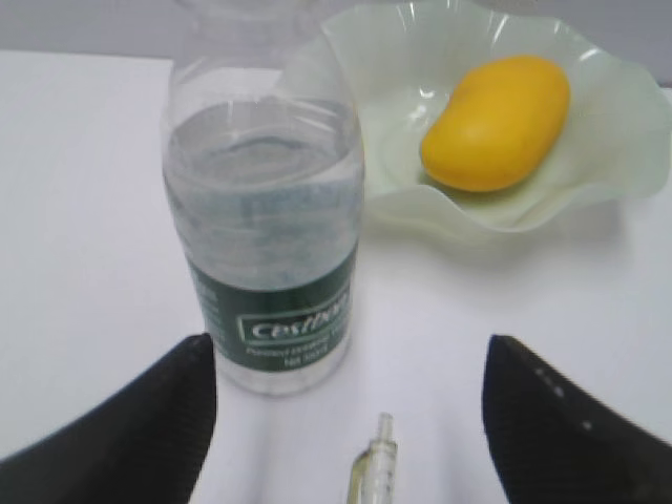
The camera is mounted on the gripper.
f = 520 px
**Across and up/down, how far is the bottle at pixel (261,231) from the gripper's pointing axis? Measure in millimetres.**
left: 22 mm, then up: 24 mm

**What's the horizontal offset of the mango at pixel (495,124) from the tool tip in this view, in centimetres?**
right: 7.8 cm

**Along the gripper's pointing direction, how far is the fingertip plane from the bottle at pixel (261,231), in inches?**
1.0 in

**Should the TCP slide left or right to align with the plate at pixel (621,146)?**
right

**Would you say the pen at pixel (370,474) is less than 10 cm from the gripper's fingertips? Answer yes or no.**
yes

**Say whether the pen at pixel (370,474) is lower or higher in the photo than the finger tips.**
lower

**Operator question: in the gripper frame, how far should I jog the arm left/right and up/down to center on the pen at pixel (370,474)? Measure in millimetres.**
right: 9 mm, then down: 73 mm

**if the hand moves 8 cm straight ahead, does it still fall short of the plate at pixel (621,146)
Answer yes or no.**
yes

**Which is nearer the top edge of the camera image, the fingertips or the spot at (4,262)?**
the spot at (4,262)

